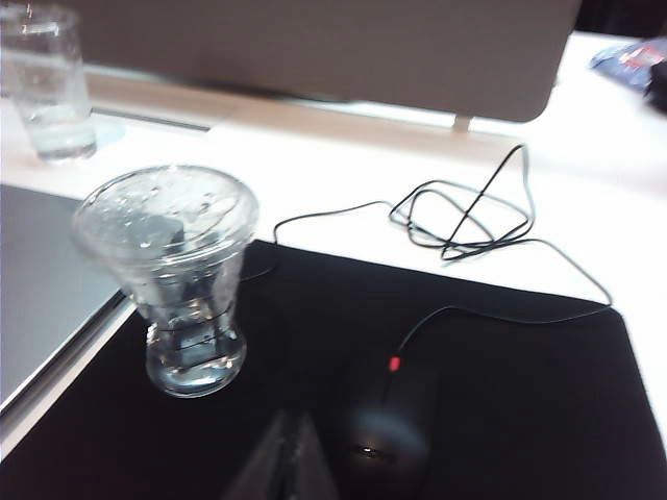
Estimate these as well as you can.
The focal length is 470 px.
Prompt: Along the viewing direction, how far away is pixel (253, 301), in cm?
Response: 36.9 cm

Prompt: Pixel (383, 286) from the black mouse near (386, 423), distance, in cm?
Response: 15.0 cm

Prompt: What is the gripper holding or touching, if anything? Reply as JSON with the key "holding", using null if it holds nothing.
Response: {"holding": null}

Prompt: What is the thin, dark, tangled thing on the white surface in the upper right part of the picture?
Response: A black cable

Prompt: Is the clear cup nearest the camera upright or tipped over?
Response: Upright

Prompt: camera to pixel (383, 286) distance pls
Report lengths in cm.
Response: 39.3 cm

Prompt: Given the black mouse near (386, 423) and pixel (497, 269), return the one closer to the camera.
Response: the black mouse near (386, 423)

